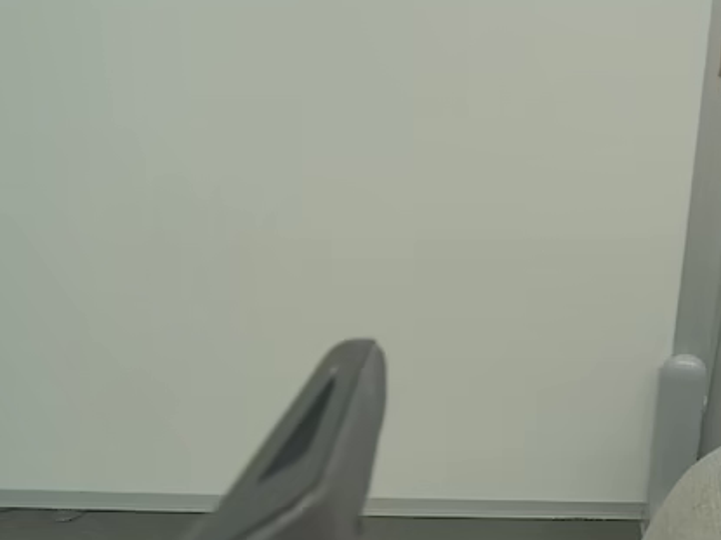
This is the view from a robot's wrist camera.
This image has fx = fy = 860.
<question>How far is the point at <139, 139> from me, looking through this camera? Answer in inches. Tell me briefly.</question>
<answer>Roughly 26.7 inches from the viewpoint.</answer>
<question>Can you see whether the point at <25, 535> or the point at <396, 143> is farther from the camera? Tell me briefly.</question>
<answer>The point at <25, 535>, I'd say.</answer>
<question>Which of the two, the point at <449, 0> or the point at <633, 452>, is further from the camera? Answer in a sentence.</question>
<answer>The point at <633, 452>, it's more distant.</answer>
